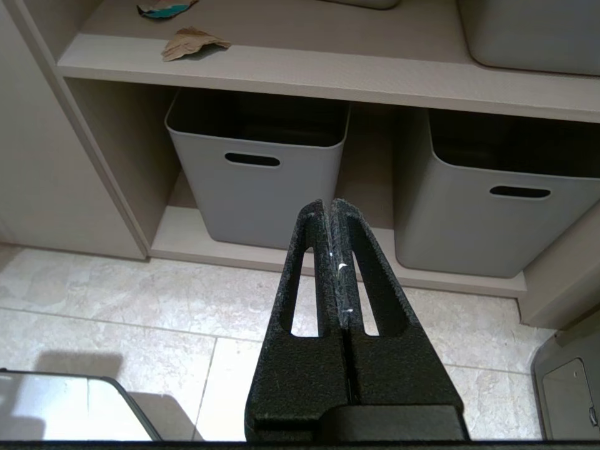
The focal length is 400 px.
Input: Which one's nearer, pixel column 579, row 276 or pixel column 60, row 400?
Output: Pixel column 60, row 400.
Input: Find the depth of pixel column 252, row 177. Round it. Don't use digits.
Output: Sixty centimetres.
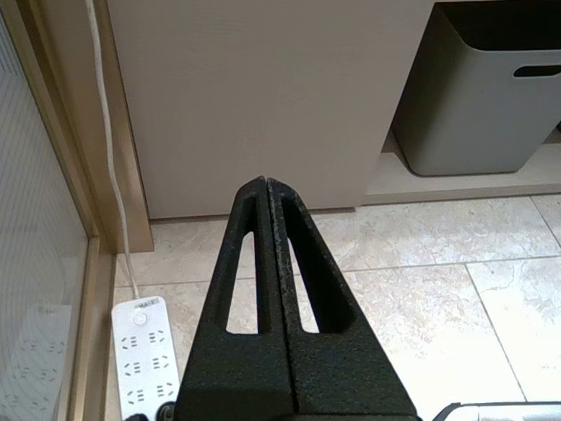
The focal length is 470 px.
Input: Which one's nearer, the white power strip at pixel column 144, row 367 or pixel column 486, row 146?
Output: The white power strip at pixel column 144, row 367.
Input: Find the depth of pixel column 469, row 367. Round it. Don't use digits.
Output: Seventy-six centimetres.
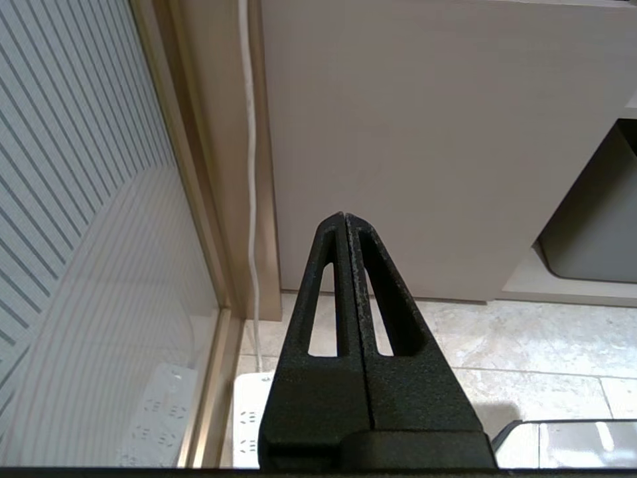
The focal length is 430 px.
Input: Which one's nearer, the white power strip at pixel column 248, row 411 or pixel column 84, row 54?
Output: Pixel column 84, row 54.
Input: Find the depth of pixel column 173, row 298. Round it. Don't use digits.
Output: Forty-six centimetres.
